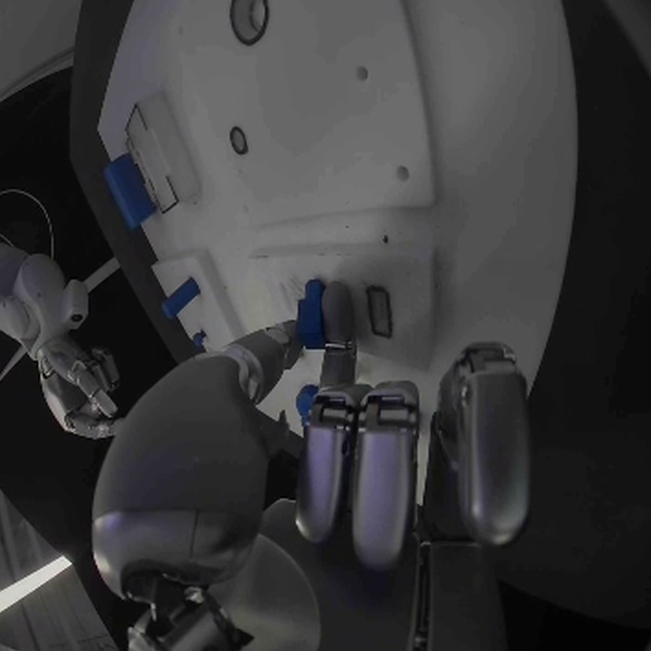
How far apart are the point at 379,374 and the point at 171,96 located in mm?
203

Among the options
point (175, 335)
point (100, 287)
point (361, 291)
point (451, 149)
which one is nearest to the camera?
point (451, 149)

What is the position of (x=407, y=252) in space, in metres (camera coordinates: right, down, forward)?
(0.034, -0.024, 0.101)

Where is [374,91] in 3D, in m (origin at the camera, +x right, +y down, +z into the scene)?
(0.018, -0.063, 0.072)

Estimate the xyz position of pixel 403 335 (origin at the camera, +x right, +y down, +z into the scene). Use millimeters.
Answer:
(38, 3, 119)

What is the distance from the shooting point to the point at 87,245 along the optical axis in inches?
31.67

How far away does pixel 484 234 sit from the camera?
0.08 m

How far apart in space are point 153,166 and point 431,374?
0.22 m

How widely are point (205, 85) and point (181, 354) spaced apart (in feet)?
1.65

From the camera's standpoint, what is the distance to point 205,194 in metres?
0.16

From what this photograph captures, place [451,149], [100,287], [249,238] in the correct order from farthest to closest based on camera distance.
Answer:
1. [100,287]
2. [249,238]
3. [451,149]

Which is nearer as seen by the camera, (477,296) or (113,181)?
(477,296)

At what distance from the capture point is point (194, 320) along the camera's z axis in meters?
0.27

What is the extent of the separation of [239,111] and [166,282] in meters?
0.22

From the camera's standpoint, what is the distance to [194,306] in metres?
0.25

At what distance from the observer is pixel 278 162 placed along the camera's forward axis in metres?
0.11

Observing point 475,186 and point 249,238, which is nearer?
point 475,186

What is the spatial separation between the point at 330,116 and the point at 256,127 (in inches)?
1.57

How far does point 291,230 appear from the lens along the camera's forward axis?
13.8cm

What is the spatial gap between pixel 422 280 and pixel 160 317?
0.52 m

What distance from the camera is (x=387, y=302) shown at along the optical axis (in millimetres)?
116

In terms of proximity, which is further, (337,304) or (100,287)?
(100,287)

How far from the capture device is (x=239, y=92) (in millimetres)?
96
